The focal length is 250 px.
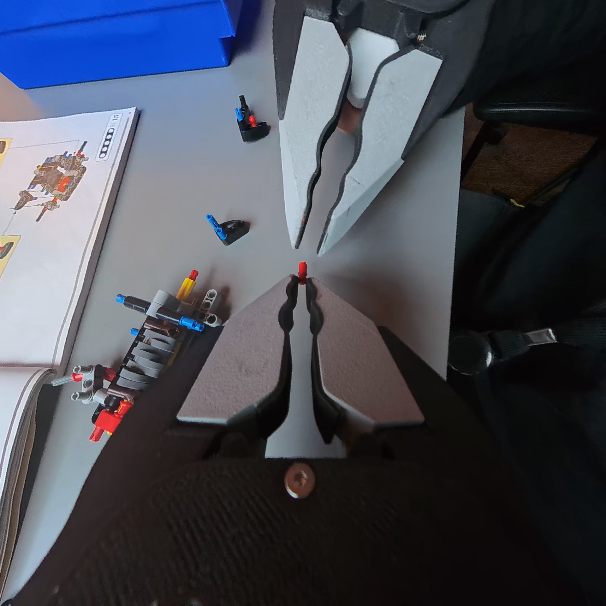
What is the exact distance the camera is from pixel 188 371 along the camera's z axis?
0.077 m

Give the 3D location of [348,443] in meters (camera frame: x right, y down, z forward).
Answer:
(0.013, 0.041, 0.073)

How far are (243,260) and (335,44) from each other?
13.1 centimetres

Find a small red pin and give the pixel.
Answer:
(302, 269)

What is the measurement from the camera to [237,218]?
0.682 feet

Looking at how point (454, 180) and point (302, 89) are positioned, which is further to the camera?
point (454, 180)

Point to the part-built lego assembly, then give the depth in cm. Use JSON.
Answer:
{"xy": [144, 354], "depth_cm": 14.8}

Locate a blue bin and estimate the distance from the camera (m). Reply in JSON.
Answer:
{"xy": [115, 39], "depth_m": 0.250}

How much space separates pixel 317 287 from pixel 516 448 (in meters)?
0.162

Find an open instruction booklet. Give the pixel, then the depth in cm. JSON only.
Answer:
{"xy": [56, 229], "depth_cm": 22.2}

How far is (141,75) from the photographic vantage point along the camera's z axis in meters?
0.283

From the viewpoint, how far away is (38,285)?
0.675ft

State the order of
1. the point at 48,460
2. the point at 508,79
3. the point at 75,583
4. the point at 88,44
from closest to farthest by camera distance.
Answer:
the point at 75,583, the point at 48,460, the point at 508,79, the point at 88,44

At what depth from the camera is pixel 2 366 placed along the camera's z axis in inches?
7.11

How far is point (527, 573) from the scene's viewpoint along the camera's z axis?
0.131ft

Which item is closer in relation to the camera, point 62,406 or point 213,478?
point 213,478

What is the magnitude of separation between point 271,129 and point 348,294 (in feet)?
0.572

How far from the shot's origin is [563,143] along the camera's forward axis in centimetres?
96.2

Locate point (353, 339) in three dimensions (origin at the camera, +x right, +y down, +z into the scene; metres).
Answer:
(0.018, 0.013, 0.090)

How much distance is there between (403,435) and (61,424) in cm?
22.6

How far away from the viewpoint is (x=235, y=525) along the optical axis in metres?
0.044
